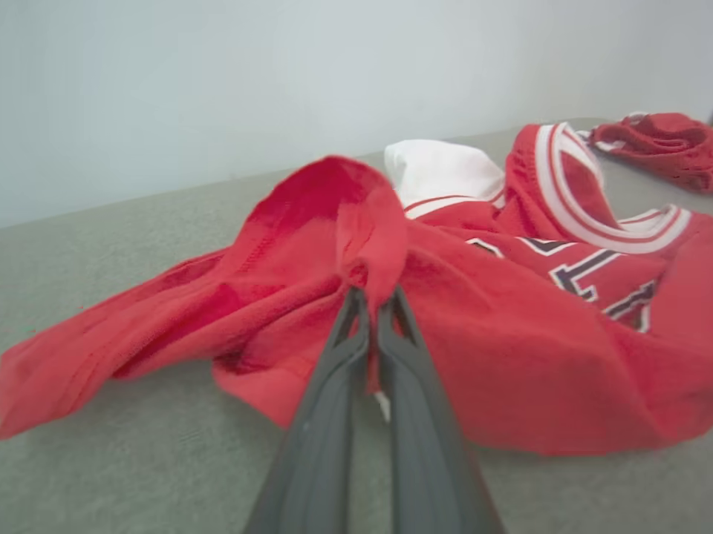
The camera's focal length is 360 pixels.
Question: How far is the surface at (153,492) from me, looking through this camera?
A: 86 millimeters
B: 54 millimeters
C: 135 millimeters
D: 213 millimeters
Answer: C

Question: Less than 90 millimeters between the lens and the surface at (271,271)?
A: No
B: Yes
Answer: A

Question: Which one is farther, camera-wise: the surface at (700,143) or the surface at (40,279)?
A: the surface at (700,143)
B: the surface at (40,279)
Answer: A

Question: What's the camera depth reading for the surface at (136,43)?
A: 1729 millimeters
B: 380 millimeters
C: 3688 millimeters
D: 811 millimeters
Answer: B

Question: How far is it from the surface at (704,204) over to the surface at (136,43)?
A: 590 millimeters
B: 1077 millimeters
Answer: A

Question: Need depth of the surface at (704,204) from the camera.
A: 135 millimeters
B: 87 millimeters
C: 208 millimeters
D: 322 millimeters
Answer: D

